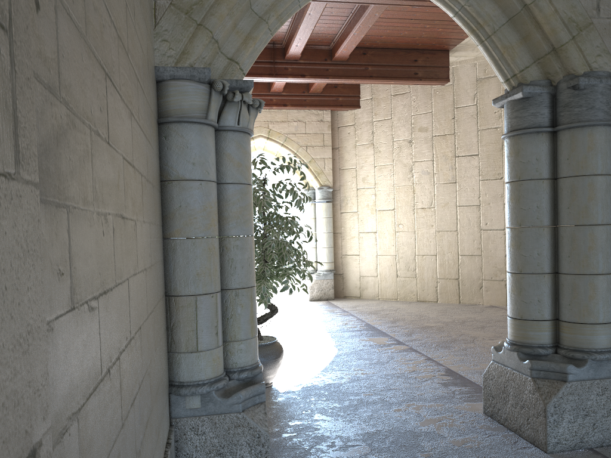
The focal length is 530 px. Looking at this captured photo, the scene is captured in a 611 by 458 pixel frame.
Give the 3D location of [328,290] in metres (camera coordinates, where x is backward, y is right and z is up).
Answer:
(-8.21, 0.36, -0.58)

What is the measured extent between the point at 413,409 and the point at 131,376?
228cm

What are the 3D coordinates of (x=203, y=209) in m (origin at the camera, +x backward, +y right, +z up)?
(-2.15, -0.42, 0.18)

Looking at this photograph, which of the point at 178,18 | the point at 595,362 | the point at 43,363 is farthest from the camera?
the point at 595,362

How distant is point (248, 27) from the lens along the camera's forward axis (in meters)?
2.32

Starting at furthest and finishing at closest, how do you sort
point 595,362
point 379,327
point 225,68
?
point 379,327 → point 595,362 → point 225,68

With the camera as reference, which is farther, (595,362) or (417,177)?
(417,177)

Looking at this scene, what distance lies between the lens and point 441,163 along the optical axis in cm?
743

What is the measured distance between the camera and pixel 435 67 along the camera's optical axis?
673 centimetres

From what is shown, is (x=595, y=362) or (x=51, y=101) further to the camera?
(x=595, y=362)

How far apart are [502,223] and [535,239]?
466 cm

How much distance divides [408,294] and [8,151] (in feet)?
24.8

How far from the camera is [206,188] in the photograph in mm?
2160

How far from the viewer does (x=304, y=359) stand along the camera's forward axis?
4.42m

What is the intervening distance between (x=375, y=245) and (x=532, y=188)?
548 centimetres

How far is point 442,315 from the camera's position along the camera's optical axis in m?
6.47

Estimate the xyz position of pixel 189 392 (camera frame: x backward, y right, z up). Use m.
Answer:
(-2.12, -0.47, -0.56)

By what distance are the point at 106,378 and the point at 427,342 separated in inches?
172

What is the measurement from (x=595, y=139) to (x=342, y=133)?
238 inches

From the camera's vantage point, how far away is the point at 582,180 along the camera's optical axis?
97.3 inches

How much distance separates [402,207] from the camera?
7.79 metres

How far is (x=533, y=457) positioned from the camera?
2425mm
